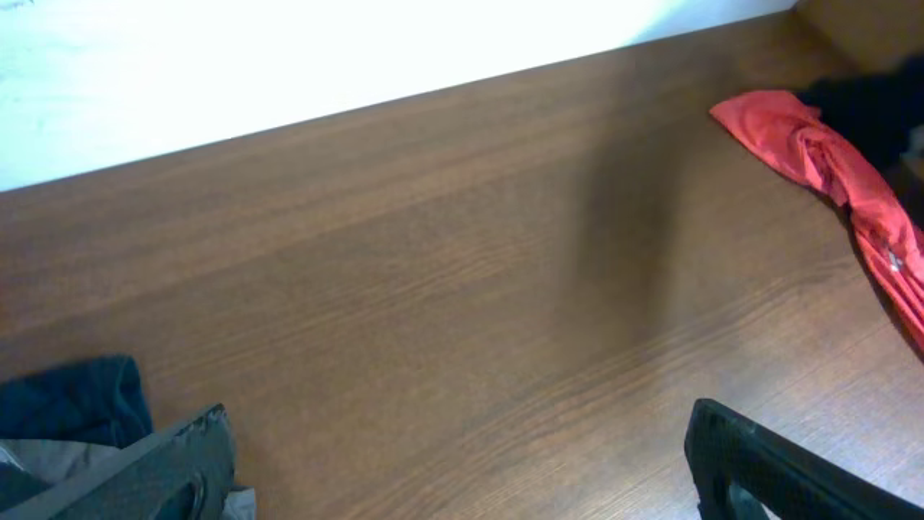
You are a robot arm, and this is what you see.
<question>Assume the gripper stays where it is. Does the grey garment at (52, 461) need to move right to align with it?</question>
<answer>yep</answer>
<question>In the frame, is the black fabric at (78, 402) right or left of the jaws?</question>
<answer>left</answer>
